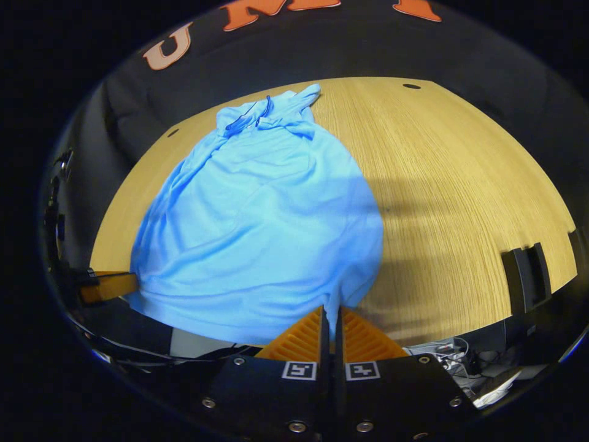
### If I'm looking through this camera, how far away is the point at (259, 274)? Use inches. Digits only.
6.3

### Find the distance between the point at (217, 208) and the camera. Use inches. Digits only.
8.7

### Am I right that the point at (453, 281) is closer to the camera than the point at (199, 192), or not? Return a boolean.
True

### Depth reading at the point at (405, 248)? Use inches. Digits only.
5.4

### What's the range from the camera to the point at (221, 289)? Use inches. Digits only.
6.4

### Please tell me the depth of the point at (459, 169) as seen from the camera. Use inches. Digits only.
6.3

